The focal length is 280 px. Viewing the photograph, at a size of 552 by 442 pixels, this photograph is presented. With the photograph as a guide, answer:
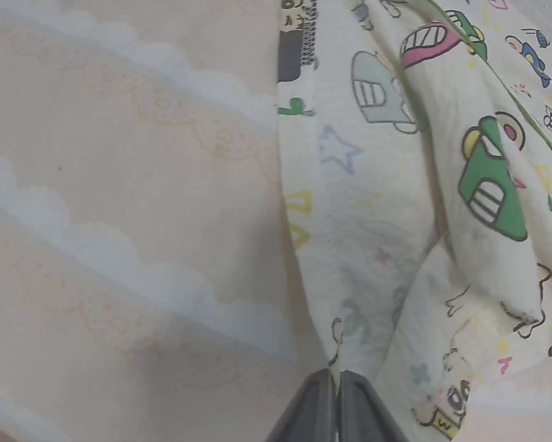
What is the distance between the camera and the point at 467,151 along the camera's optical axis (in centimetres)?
9.1

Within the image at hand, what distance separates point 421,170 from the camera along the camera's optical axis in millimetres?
114

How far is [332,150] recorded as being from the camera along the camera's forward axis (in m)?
0.110

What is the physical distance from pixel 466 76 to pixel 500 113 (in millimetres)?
50

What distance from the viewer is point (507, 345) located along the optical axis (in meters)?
0.101

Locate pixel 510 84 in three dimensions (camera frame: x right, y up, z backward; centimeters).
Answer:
(15.8, 9.9, -14.1)

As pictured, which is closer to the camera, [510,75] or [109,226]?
[109,226]

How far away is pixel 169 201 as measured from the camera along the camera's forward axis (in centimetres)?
9.8

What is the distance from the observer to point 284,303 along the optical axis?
97 mm

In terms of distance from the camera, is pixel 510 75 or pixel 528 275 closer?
pixel 528 275

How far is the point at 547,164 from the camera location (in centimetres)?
11.8

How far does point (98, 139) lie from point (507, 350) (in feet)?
0.669

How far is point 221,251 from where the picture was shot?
0.321 feet

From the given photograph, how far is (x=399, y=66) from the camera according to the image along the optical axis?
123 mm

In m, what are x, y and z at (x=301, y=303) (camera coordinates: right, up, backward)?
(0.009, -0.029, -0.098)

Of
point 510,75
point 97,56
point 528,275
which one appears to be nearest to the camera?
point 528,275

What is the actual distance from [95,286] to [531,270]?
15.7 cm

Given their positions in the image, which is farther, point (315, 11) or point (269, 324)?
point (315, 11)

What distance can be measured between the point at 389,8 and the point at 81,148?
174mm

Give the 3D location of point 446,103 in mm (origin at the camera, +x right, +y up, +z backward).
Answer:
(69, 50, -98)

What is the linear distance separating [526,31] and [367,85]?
226 mm

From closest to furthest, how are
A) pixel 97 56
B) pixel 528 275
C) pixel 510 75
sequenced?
pixel 528 275 < pixel 97 56 < pixel 510 75

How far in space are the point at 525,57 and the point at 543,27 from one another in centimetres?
17.8
